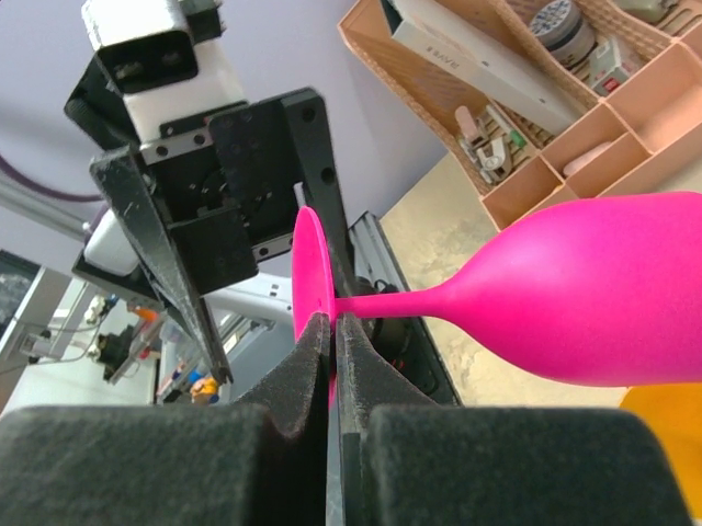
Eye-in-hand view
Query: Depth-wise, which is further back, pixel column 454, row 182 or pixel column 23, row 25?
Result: pixel column 454, row 182
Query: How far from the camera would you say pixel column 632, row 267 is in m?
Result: 0.145
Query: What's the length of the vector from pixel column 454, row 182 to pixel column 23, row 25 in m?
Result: 0.629
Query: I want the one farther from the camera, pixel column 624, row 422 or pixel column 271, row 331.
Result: pixel column 271, row 331
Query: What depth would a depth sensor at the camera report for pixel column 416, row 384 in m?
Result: 0.625
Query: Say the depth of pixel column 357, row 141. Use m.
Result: 0.804
